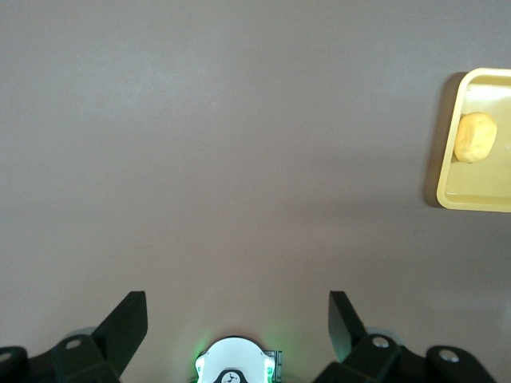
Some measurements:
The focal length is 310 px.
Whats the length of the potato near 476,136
Roughly 9.4 centimeters.

